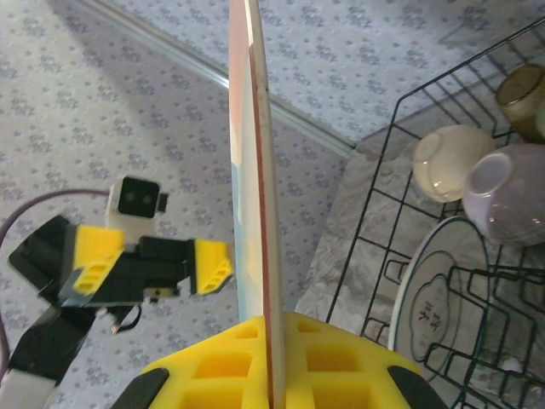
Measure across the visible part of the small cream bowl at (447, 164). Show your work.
True size ≈ 10.7 cm
Edges: (424, 193), (470, 126)
Size in pixels = √((470 − 424)² + (193 − 126)²) = 81 px
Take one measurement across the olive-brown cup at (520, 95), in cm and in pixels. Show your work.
True size ≈ 7.1 cm
Edges: (520, 67), (520, 135)
Size in pixels = 135 − 67 = 68 px
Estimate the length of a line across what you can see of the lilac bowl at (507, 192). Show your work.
True size ≈ 10.2 cm
Edges: (503, 146), (503, 243)
Size in pixels = 243 − 146 = 97 px
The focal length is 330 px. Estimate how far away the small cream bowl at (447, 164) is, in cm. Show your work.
Depth = focal length × true size ÷ size in pixels = 330 × 10.7 ÷ 81 = 43.6 cm
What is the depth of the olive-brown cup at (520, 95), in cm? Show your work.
Depth = focal length × true size ÷ size in pixels = 330 × 7.1 ÷ 68 = 34.5 cm
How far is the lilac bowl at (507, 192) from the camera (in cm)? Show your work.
Depth = focal length × true size ÷ size in pixels = 330 × 10.2 ÷ 97 = 34.7 cm
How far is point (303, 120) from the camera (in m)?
0.918
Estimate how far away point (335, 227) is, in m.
0.809
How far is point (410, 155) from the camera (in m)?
0.658
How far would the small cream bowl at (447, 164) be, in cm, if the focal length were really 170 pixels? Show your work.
Depth = focal length × true size ÷ size in pixels = 170 × 10.7 ÷ 81 = 22.5 cm
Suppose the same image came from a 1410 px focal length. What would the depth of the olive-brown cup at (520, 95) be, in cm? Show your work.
Depth = focal length × true size ÷ size in pixels = 1410 × 7.1 ÷ 68 = 147.2 cm
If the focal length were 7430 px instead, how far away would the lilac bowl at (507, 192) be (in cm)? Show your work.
Depth = focal length × true size ÷ size in pixels = 7430 × 10.2 ÷ 97 = 781.3 cm
